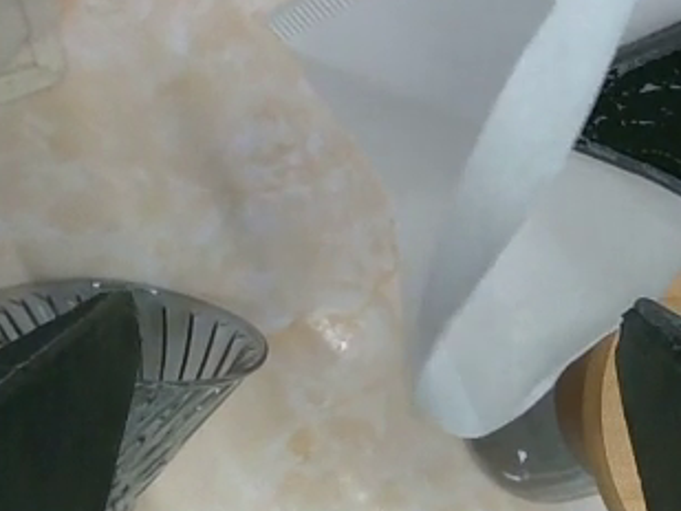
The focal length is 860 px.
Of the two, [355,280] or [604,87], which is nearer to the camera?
[604,87]

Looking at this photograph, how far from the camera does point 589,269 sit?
0.194m

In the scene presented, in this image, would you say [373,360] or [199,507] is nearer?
[199,507]

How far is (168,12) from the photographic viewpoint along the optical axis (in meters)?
0.419

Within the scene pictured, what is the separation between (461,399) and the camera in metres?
0.179

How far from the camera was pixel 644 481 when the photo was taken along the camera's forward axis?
134mm

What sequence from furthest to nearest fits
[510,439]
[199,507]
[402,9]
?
[510,439] → [199,507] → [402,9]

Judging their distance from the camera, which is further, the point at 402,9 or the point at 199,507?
the point at 199,507

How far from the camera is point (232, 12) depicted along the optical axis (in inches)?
16.91

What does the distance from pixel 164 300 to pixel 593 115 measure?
248 millimetres

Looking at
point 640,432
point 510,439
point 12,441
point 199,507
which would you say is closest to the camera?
point 12,441

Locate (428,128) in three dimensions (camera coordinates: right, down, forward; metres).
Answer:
(0.019, -0.027, 0.179)

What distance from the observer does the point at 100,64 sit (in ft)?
1.324

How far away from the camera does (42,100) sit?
392mm

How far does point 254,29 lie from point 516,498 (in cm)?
26.8

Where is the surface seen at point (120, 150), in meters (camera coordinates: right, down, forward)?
(-0.102, -0.049, 0.399)

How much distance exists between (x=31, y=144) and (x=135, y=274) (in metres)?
0.074

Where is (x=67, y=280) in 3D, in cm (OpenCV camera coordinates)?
(-11.8, 1.1, 37.7)

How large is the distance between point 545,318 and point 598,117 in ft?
0.148

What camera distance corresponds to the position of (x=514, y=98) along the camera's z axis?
0.136 metres

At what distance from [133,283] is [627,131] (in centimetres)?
26.1

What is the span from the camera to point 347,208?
42.9 centimetres

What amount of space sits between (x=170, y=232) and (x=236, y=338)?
0.065 metres
